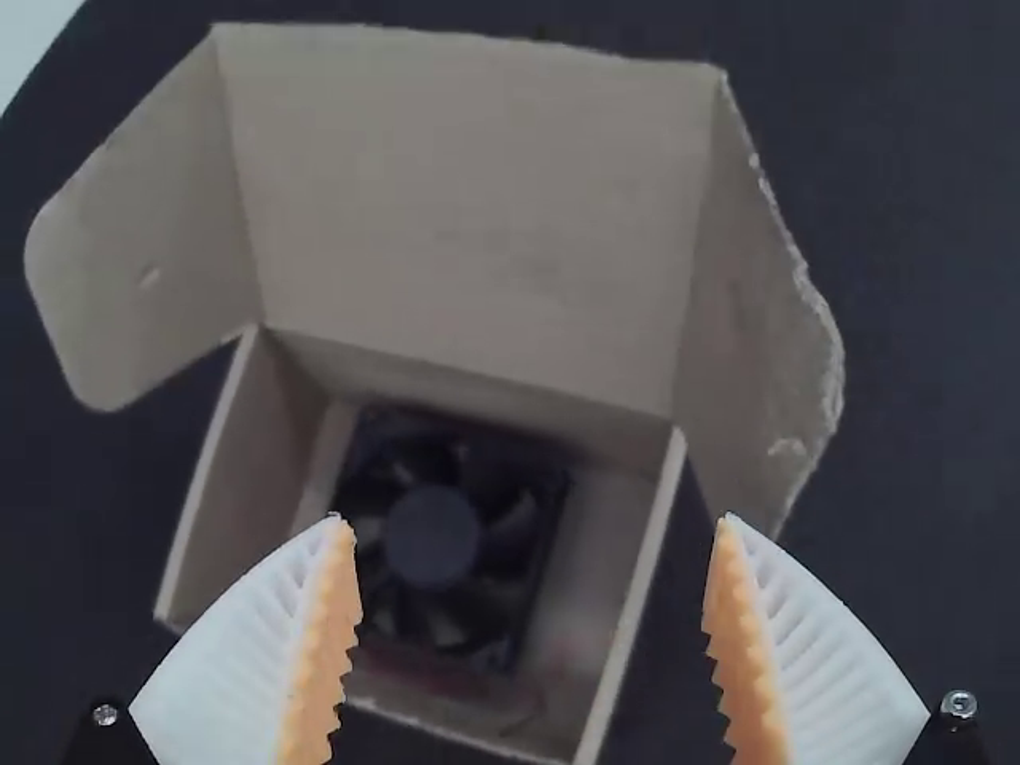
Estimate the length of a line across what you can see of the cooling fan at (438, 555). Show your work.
True span ≈ 10.1 cm
Edge pixels: (419, 652), (464, 426)
Span in the image = √((464 − 419)² + (652 − 426)²) = 230 px
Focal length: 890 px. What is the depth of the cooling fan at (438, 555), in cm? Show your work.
Depth = focal length × true span ÷ span in the image = 890 × 10.1 ÷ 230 = 39.1 cm
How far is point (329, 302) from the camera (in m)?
0.313
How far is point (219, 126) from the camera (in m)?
0.264
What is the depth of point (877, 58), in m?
0.452
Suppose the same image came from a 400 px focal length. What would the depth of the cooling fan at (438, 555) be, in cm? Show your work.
Depth = focal length × true span ÷ span in the image = 400 × 10.1 ÷ 230 = 17.6 cm
